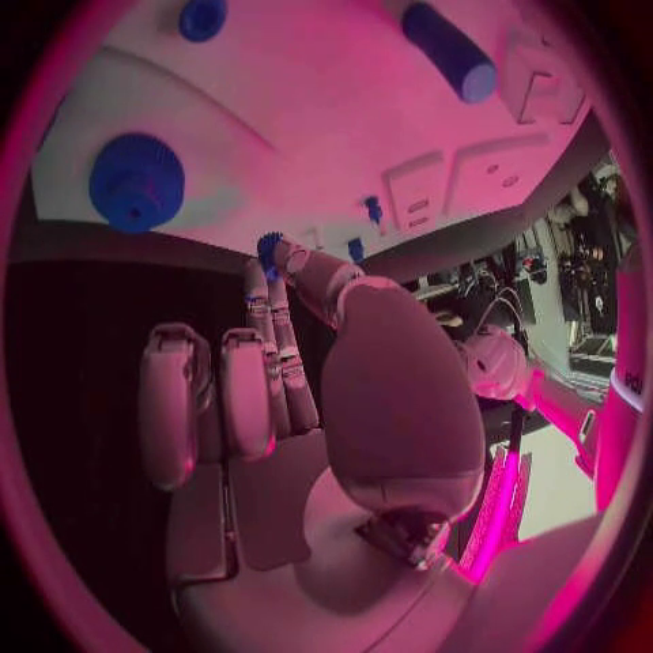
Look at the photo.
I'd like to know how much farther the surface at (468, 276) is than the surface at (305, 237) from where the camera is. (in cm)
That's about 89.8 centimeters.
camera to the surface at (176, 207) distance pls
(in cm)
I'd say 8.2 centimeters.
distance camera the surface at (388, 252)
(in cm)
I'd estimate 30.3 centimeters.
